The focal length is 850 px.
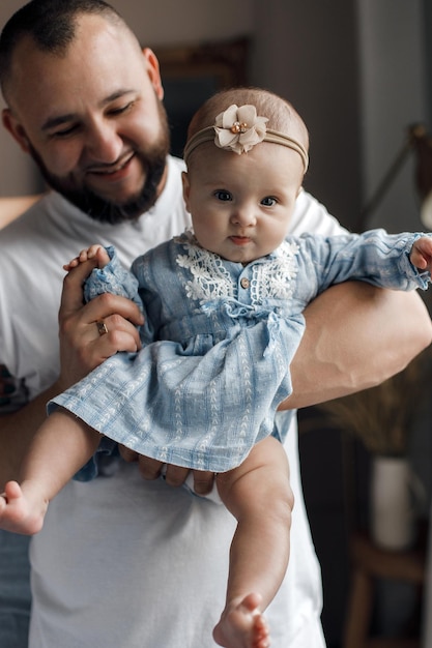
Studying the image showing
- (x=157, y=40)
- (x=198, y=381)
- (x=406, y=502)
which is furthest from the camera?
(x=157, y=40)

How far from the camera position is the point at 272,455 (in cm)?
109

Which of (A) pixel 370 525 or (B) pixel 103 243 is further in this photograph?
(A) pixel 370 525

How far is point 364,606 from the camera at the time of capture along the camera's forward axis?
103 inches

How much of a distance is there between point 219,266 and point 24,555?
77 cm

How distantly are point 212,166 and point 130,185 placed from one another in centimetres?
30

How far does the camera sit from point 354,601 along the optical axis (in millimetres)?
2615

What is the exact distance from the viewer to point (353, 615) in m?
2.63

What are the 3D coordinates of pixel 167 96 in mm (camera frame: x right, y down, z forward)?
(-173, -807, 3016)

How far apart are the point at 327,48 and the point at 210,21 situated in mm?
458

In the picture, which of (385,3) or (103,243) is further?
(385,3)

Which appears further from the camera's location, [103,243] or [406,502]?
[406,502]

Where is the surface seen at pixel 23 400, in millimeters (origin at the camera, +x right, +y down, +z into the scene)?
(-313, 124, 1382)

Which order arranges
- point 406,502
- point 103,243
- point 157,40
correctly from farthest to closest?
point 157,40 > point 406,502 > point 103,243

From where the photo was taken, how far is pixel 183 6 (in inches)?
123

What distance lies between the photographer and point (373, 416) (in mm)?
2605

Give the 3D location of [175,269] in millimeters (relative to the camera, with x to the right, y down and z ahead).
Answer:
(-54, -73, 1138)

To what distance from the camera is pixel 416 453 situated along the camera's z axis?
2.84 m

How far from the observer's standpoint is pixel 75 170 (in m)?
1.30

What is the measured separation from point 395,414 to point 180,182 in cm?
143

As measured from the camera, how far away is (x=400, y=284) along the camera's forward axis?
1.13m

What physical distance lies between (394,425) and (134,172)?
1.56m

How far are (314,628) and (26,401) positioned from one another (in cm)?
59
